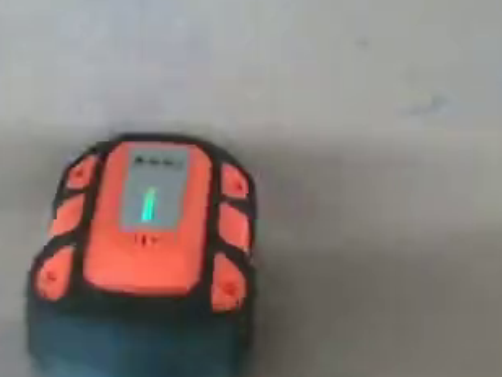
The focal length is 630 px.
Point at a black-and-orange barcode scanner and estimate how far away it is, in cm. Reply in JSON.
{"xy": [142, 281], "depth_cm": 17.6}
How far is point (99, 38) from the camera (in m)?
0.246
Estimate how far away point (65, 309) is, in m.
0.172
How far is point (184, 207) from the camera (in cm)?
19.9
